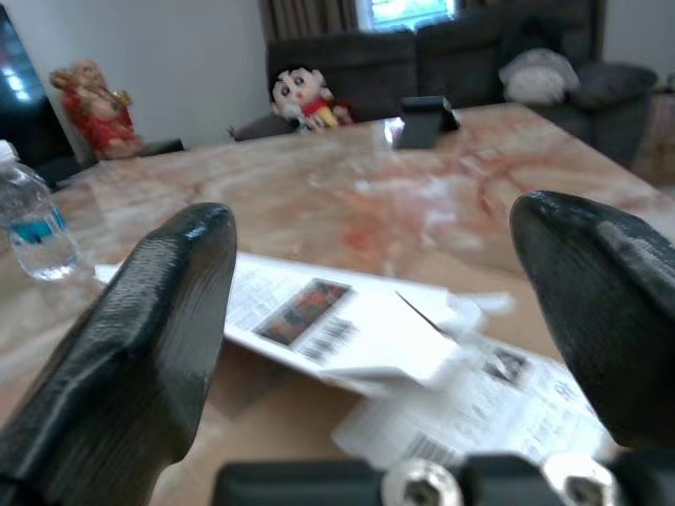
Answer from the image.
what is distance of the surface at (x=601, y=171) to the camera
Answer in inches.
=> 17.7 in
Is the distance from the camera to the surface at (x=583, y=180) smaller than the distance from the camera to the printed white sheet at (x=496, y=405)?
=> no
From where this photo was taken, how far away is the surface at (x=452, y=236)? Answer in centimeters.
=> 37.2 cm
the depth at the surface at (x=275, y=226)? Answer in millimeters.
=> 465 mm
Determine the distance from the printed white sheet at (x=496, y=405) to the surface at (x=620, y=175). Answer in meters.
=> 0.347 m
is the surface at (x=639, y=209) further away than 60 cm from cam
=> no
